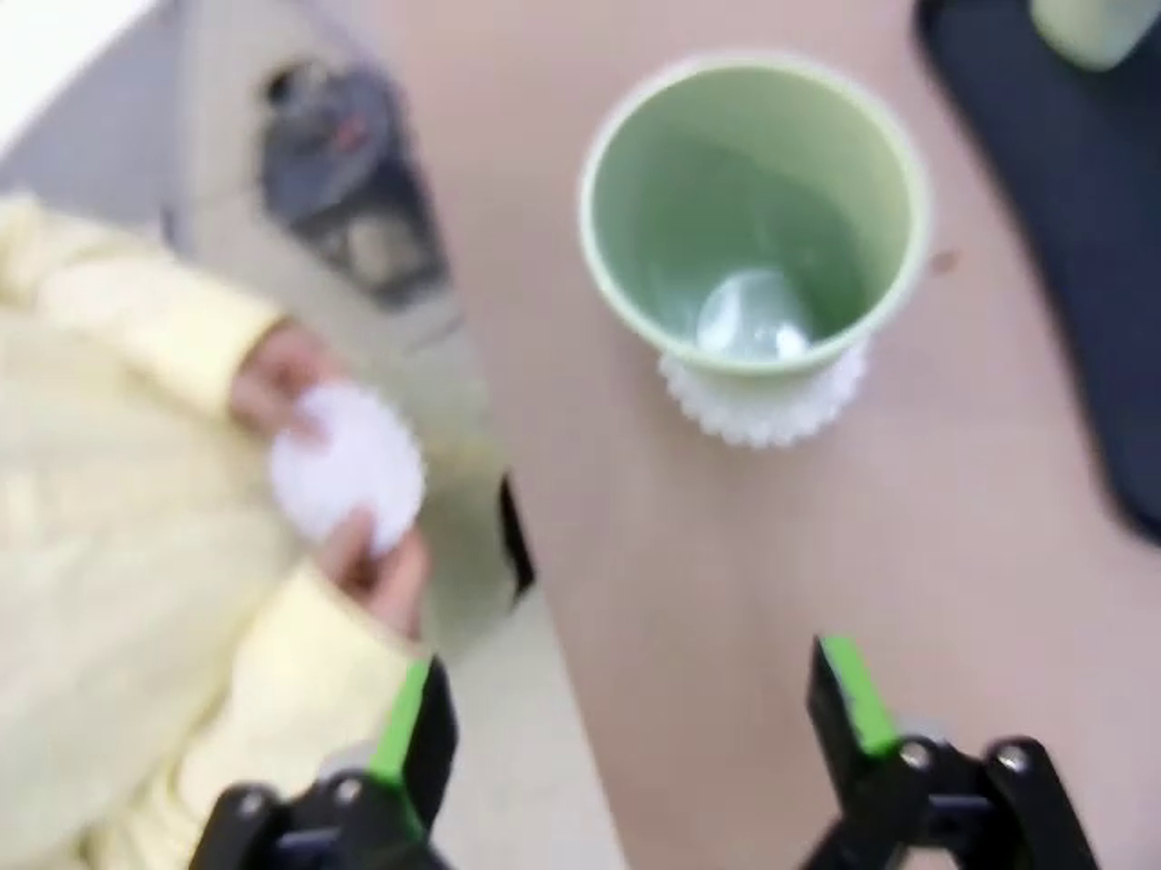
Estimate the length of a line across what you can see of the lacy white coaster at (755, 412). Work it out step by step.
Actual size ~ 8.2 cm
Opposite edges: (679, 403), (853, 394)
Size in the image = sqrt((853 - 679)**2 + (403 - 394)**2) = 174 px
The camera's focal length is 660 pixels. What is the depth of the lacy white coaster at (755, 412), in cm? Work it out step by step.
Distance = focal length * actual size / size in the image = 660 * 8.2 / 174 = 31.1 cm
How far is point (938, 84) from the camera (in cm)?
28.0
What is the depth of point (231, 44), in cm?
162.1
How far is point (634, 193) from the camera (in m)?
0.18
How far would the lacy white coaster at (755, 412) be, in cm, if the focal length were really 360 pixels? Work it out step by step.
Distance = focal length * actual size / size in the image = 360 * 8.2 / 174 = 17.0 cm
